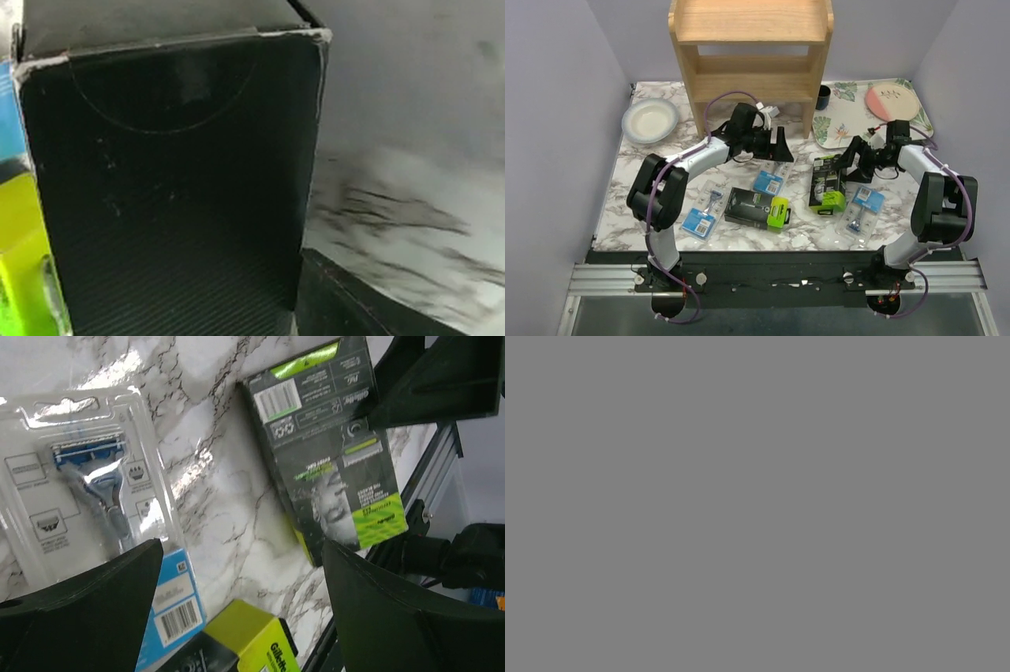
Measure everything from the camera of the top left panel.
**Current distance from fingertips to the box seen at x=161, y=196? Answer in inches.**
1.4 inches.

